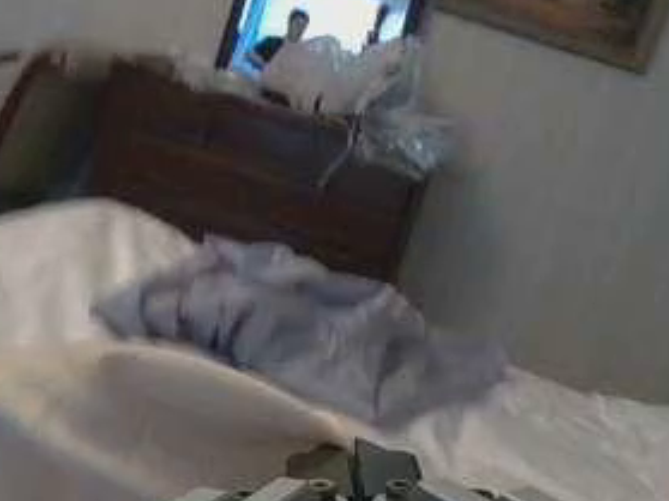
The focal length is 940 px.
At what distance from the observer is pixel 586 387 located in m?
3.643

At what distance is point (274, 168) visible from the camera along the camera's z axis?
3213mm

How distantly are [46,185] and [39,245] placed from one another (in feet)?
7.746

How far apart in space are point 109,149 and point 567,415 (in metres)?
2.214

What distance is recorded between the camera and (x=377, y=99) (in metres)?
3.137

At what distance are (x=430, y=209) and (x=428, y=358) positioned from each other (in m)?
2.273

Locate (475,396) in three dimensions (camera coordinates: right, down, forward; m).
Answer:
(0.211, 0.221, 1.427)

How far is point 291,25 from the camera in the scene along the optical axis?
3.617 meters

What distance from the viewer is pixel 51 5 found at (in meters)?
3.787

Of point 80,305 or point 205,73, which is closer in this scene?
point 80,305

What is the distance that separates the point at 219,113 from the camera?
10.564ft

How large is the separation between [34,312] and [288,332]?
1.017ft

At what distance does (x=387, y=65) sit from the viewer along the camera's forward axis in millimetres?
3224

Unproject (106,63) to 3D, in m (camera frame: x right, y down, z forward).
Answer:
(-0.801, -0.656, 3.267)

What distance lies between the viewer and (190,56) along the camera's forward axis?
3.513 m

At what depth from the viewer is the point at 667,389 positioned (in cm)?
360.9

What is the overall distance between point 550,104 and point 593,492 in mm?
2626

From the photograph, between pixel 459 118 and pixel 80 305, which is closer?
pixel 80 305

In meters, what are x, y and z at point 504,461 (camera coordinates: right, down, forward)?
(0.207, 0.258, 1.156)

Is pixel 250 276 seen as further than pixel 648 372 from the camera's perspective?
No

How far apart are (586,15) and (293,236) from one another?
1374mm
